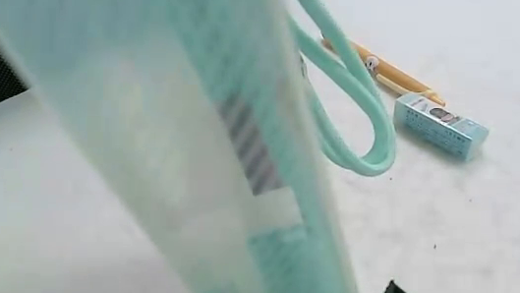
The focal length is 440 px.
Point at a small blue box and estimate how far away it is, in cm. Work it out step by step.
Position in the image: (455, 134)
Opposite edges: (395, 103), (479, 146)
Size in the image = √((479 - 395)² + (146 - 103)²) = 94 px
True size ≈ 5.3 cm
Depth = focal length · true size / size in the image = 440 · 5.3 / 94 = 24.8 cm
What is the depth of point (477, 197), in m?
0.219
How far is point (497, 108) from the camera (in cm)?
25.4
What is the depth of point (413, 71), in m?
0.293
